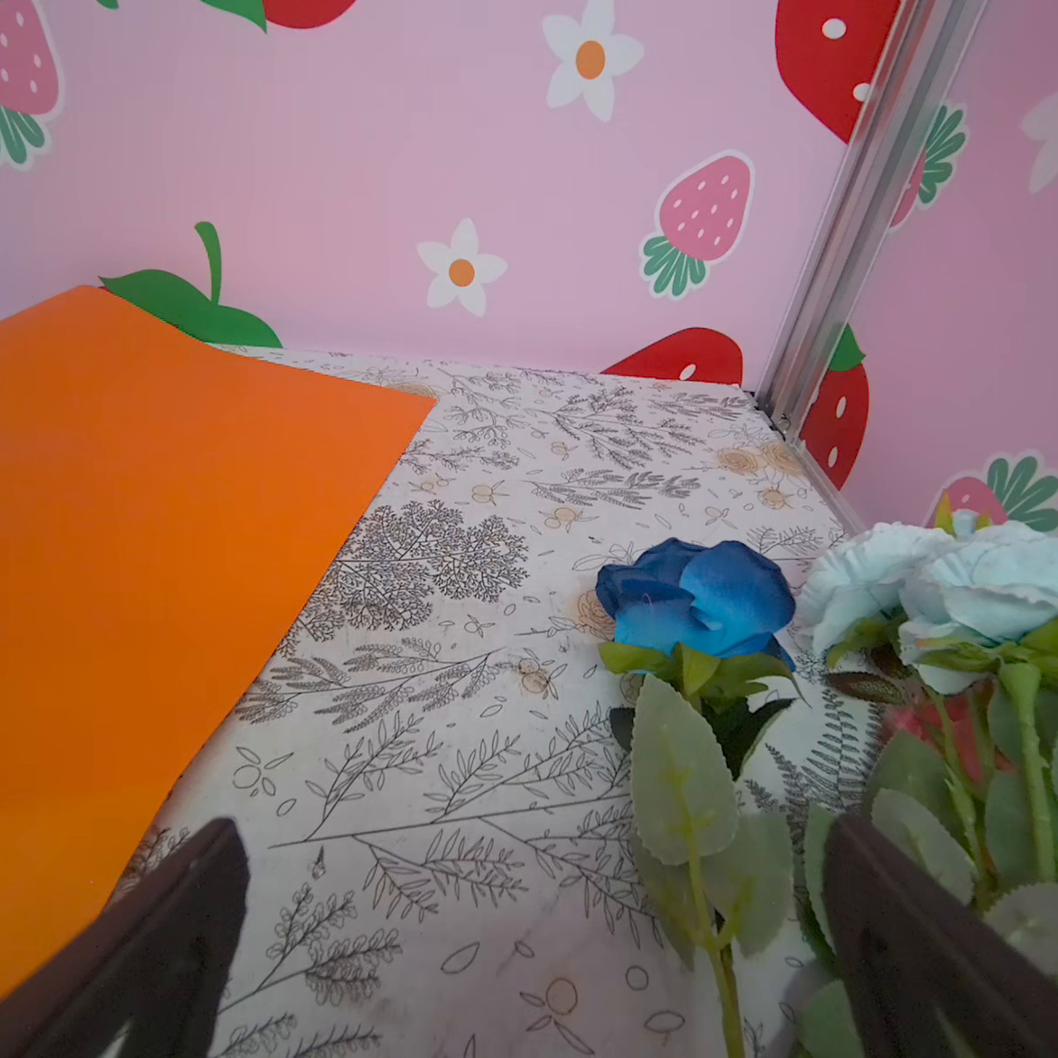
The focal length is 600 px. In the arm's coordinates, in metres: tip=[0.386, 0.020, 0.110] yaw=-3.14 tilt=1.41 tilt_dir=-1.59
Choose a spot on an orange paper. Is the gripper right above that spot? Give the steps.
Orange paper: pixel (18, 548)
Going straight down, the gripper lands at: (480, 1056)
Gap right in the picture ≈ -0.206 m
Gap up in the picture ≈ 0.150 m
Picture right, in the arm's axes = (cos(yaw), sin(yaw)) = (cos(-3.14), sin(-3.14)) = (-1.000, -0.002)
Picture up, in the arm's axes = (-sin(yaw), cos(yaw)) = (0.002, -1.000)
Move = gap right × picture right + gap up × picture up = -0.206 × (-1.000, -0.002) + 0.150 × (0.002, -1.000) = (0.206, -0.150) m
Goal = tip + move = (0.386, 0.020) + (0.206, -0.150) = (0.592, -0.130) m
Distance to move = √(0.206² + (-0.150)²) = 0.255 m
Lined up (within 0.02 m)? 0.255 ≥ 0.02, so no
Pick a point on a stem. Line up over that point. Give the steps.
Stem: pixel (1017, 677)
Going straight down, the gripper lands at: (480, 1056)
Gap right in the picture ≈ 0.164 m
Gap up in the picture ≈ 0.079 m
Picture right, in the arm's axes = (cos(yaw), sin(yaw)) = (cos(-3.14), sin(-3.14)) = (-1.000, -0.002)
Picture up, in the arm's axes = (-sin(yaw), cos(yaw)) = (0.002, -1.000)
Move = gap right × picture right + gap up × picture up = 0.164 × (-1.000, -0.002) + 0.079 × (0.002, -1.000) = (-0.164, -0.079) m
Goal = tip + move = (0.386, 0.020) + (-0.164, -0.079) = (0.222, -0.059) m
Distance to move = √((-0.164)² + (-0.079)²) = 0.182 m
Lined up to begin with (within 0.02 m)? 0.182 ≥ 0.02, so no
